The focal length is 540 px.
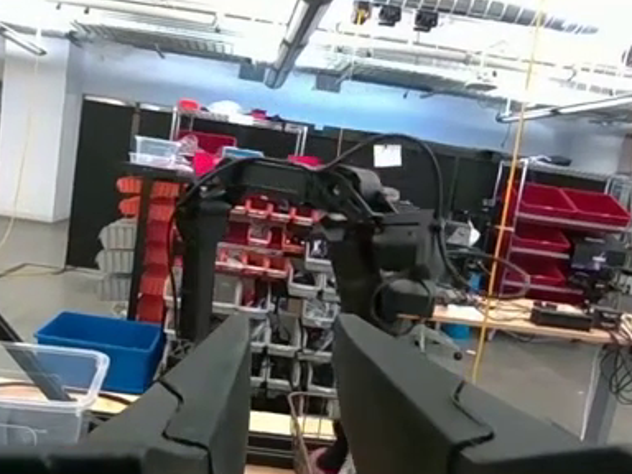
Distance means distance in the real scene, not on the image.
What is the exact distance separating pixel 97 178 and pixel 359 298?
438.4 centimetres

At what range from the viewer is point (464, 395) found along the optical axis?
0.07 metres

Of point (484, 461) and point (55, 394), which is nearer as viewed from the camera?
point (484, 461)

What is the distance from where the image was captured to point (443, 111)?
5.71m

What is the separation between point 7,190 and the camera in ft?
16.68

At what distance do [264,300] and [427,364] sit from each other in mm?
2455

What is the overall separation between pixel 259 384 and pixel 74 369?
180.3 cm

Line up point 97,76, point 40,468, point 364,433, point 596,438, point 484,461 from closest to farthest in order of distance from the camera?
1. point 40,468
2. point 484,461
3. point 364,433
4. point 596,438
5. point 97,76

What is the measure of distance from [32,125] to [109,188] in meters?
1.40

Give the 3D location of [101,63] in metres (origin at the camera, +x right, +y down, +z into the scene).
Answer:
(-2.209, -1.790, 5.245)

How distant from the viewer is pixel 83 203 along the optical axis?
453.0 centimetres

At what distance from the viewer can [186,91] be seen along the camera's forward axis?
5.40 metres

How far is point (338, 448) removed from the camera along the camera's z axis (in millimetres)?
720

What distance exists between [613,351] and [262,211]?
6.173 ft

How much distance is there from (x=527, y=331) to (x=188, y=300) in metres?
2.08

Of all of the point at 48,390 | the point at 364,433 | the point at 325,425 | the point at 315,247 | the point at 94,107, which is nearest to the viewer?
the point at 364,433

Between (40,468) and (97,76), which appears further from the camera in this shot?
(97,76)

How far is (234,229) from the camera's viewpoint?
246.2cm

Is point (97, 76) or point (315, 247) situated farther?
point (97, 76)

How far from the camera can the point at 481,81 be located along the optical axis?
555.2 centimetres

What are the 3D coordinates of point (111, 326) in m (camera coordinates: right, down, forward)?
(-1.038, 0.454, 2.576)

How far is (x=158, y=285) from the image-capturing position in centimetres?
278.6

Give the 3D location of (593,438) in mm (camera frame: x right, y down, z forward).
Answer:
(1406, 1040, 2956)
